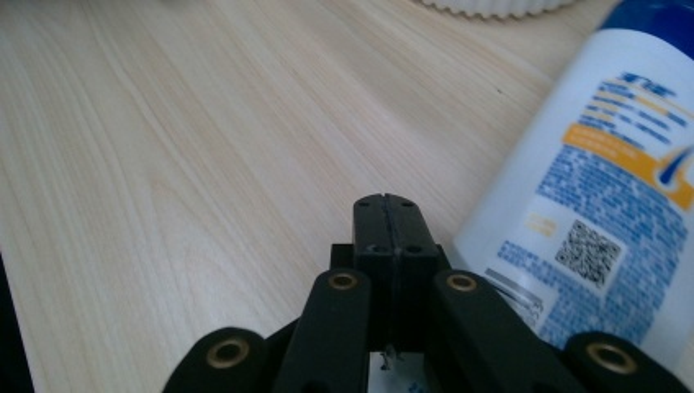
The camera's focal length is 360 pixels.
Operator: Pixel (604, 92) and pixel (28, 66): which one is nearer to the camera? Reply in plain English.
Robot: Pretty sure it's pixel (604, 92).
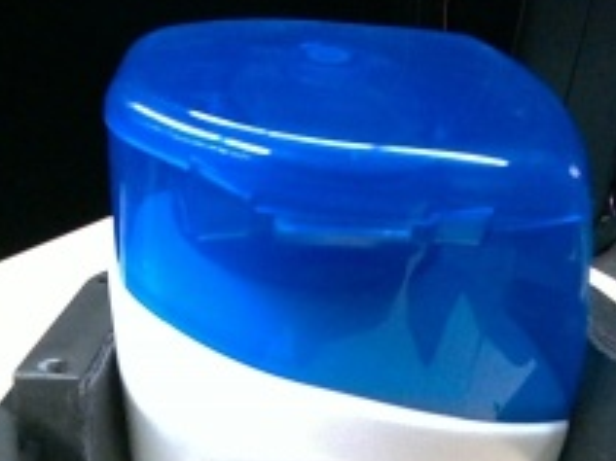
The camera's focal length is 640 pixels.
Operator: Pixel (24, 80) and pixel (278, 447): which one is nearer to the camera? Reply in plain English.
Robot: Pretty sure it's pixel (278, 447).
